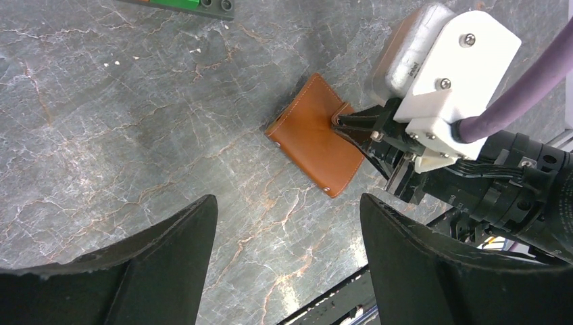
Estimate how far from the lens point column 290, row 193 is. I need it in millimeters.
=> 300mm.
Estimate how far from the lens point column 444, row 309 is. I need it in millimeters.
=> 67mm.
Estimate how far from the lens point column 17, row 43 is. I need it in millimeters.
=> 187mm.
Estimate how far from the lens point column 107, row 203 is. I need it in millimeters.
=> 225mm.
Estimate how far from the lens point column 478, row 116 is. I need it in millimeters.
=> 111mm.
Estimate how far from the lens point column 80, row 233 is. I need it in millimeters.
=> 220mm.
